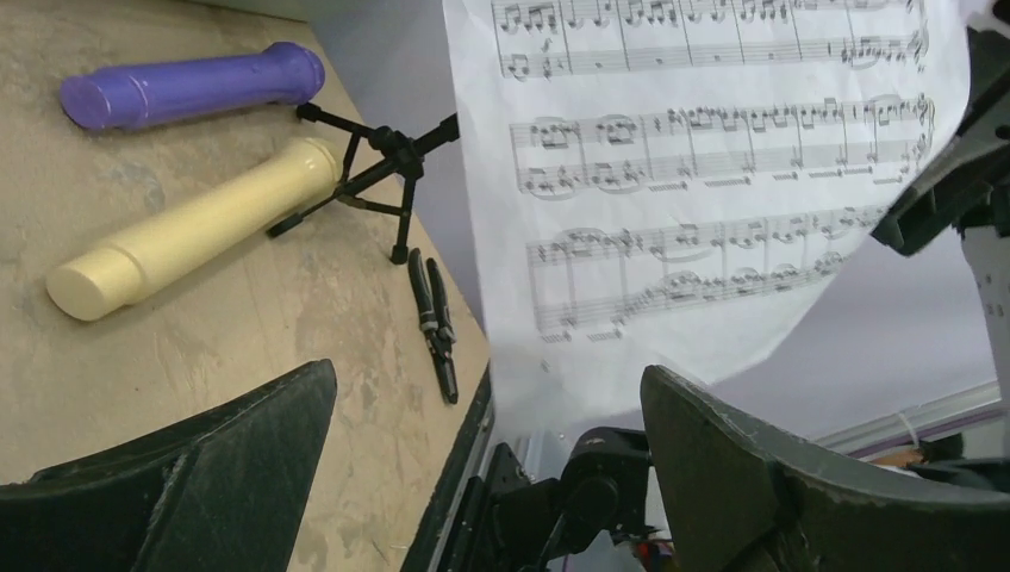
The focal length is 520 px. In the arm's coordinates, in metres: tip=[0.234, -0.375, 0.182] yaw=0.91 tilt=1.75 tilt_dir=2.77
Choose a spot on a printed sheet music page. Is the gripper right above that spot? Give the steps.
Printed sheet music page: at (699, 136)
Going straight down, the gripper lands at: (105, 563)
Offset right in the picture ≈ -0.006 m (as if seen from straight overhead; perspective puts the point's pixel right of the landing spot)
Offset up in the picture ≈ 0.064 m
Picture right, in the arm's axes = (cos(yaw), sin(yaw)) = (cos(0.91), sin(0.91)) = (0.614, 0.790)
Picture up, in the arm's axes = (-sin(yaw), cos(yaw)) = (-0.790, 0.614)
Move = offset right × picture right + offset up × picture up = -0.006 × (0.614, 0.790) + 0.064 × (-0.790, 0.614) = (-0.054, 0.035) m
Target = tip + move = (0.234, -0.375) + (-0.054, 0.035) = (0.180, -0.340) m
Length of the move = √((-0.054)² + 0.035²) = 0.064 m
Lined up (within 0.02 m)? 0.064 ≥ 0.02, so no
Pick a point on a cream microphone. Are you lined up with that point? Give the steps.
Cream microphone: at (153, 253)
Going straight down, the gripper lands at: (105, 563)
Offset right in the picture ≈ -0.077 m (as if seen from straight overhead; perspective puts the point's pixel right of the landing spot)
Offset up in the picture ≈ 0.093 m
Picture right, in the arm's axes = (cos(yaw), sin(yaw)) = (cos(0.91), sin(0.91)) = (0.614, 0.790)
Picture up, in the arm's axes = (-sin(yaw), cos(yaw)) = (-0.790, 0.614)
Move = offset right × picture right + offset up × picture up = -0.077 × (0.614, 0.790) + 0.093 × (-0.790, 0.614) = (-0.121, -0.004) m
Target = tip + move = (0.234, -0.375) + (-0.121, -0.004) = (0.113, -0.379) m
Length of the move = √((-0.121)² + (-0.004)²) = 0.121 m
Lined up (within 0.02 m)? 0.121 ≥ 0.02, so no
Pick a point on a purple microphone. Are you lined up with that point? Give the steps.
Purple microphone: at (149, 94)
Going straight down, the gripper lands at: (105, 563)
Offset right in the picture ≈ -0.142 m (as if seen from straight overhead; perspective puts the point's pixel right of the landing spot)
Offset up in the picture ≈ 0.170 m
Picture right, in the arm's axes = (cos(yaw), sin(yaw)) = (cos(0.91), sin(0.91)) = (0.614, 0.790)
Picture up, in the arm's axes = (-sin(yaw), cos(yaw)) = (-0.790, 0.614)
Move = offset right × picture right + offset up × picture up = -0.142 × (0.614, 0.790) + 0.170 × (-0.790, 0.614) = (-0.221, -0.008) m
Target = tip + move = (0.234, -0.375) + (-0.221, -0.008) = (0.013, -0.383) m
Length of the move = √((-0.221)² + (-0.008)²) = 0.221 m
Lined up (within 0.02 m)? 0.221 ≥ 0.02, so no
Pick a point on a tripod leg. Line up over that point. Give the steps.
Tripod leg: at (401, 250)
Going straight down, the gripper lands at: (105, 563)
Offset right in the picture ≈ 0.047 m
Offset up in the picture ≈ 0.337 m
Picture right, in the arm's axes = (cos(yaw), sin(yaw)) = (cos(0.91), sin(0.91)) = (0.614, 0.790)
Picture up, in the arm's axes = (-sin(yaw), cos(yaw)) = (-0.790, 0.614)
Move = offset right × picture right + offset up × picture up = 0.047 × (0.614, 0.790) + 0.337 × (-0.790, 0.614) = (-0.237, 0.244) m
Target = tip + move = (0.234, -0.375) + (-0.237, 0.244) = (-0.003, -0.131) m
Length of the move = √((-0.237)² + 0.244²) = 0.340 m
Lined up before moving (within 0.02 m)? 0.340 ≥ 0.02, so no
